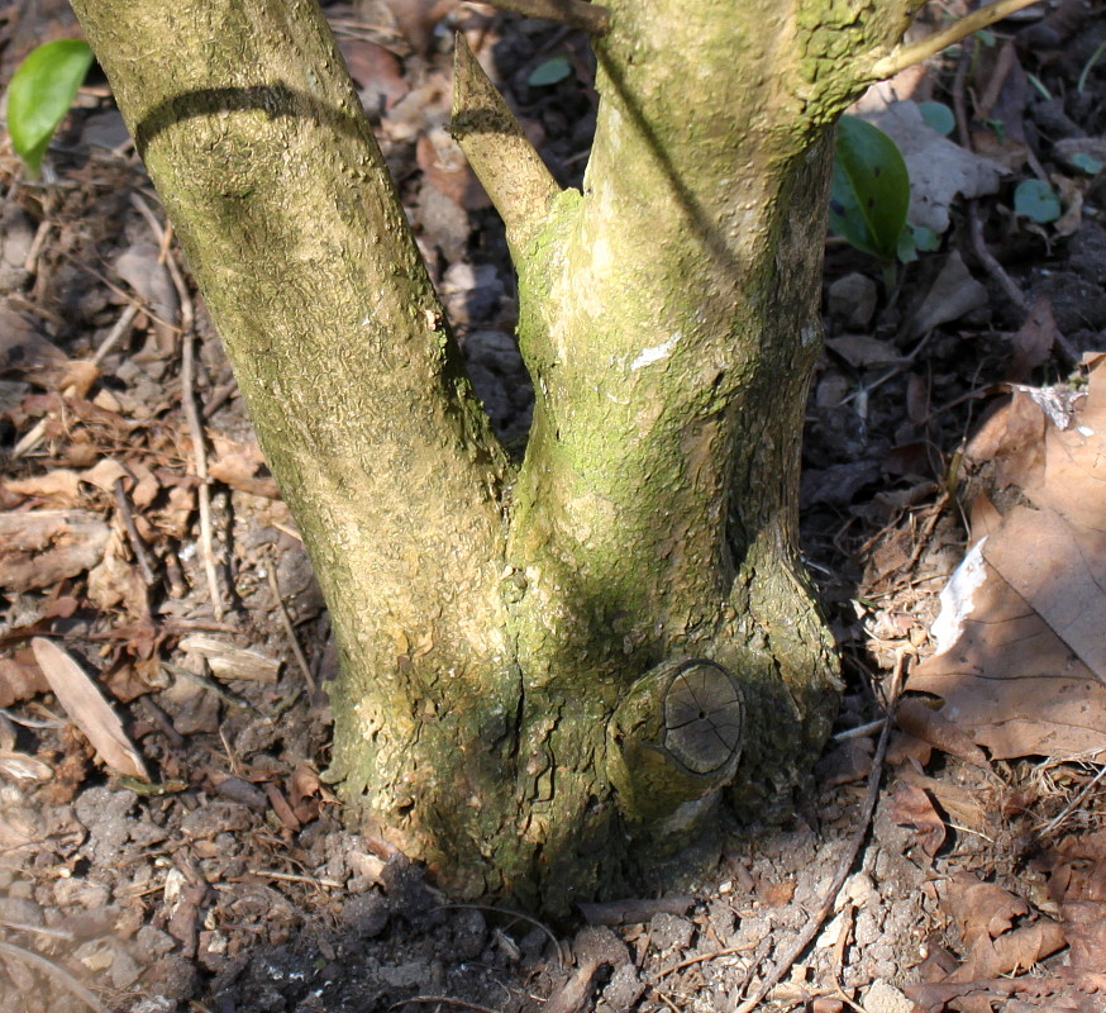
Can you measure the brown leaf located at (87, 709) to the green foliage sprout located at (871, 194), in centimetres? 28.4 cm
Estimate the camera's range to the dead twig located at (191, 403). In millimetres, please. 480 mm
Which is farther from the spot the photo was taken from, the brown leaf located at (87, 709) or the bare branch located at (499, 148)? The brown leaf
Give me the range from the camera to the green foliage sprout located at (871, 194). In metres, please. 0.495 m
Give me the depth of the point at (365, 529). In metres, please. 0.375 m
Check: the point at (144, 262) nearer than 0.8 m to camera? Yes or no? Yes
